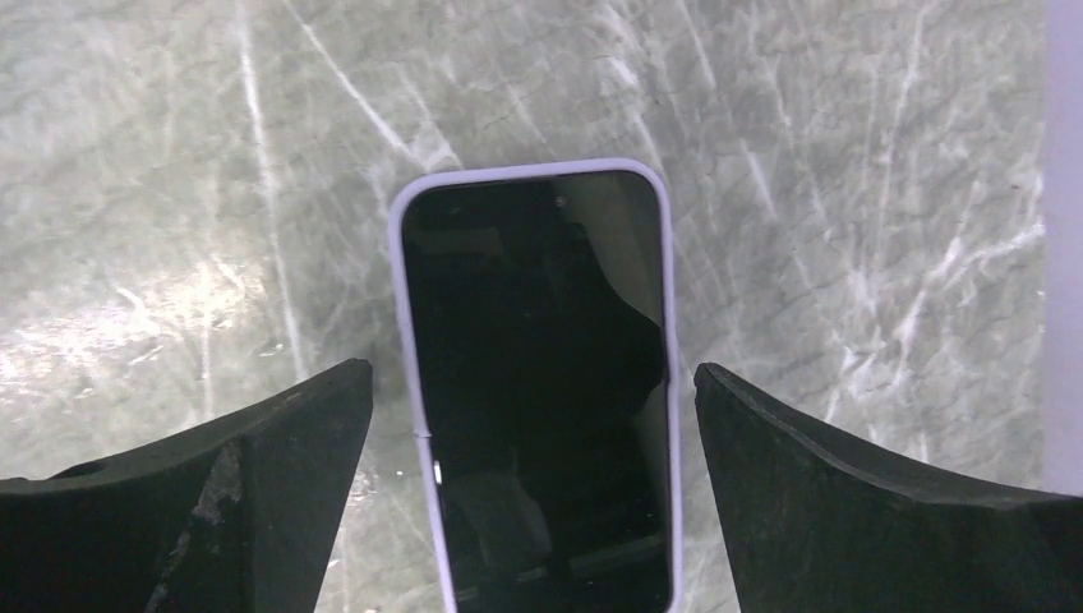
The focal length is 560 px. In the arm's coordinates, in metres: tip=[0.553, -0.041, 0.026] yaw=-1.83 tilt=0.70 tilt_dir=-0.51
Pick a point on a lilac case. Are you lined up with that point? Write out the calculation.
Lilac case: pixel (614, 165)
Spot straight below the gripper: (524, 362)
Gap right in the picture ~ 0.027 m
Gap up in the picture ~ 0.056 m
Picture right, in the arm's axes = (cos(yaw), sin(yaw)) = (cos(-1.83), sin(-1.83)) = (-0.256, -0.967)
Picture up, in the arm's axes = (-sin(yaw), cos(yaw)) = (0.967, -0.256)
Move = gap right * picture right + gap up * picture up = 0.027 * (-0.256, -0.967) + 0.056 * (0.967, -0.256) = (0.047, -0.040) m
Goal = tip + move = (0.553, -0.041) + (0.047, -0.040) = (0.600, -0.081) m
Distance to move = sqrt(0.047**2 + (-0.040)**2) = 0.062 m
Lined up (within 0.02 m)? 0.062 >= 0.02, so no
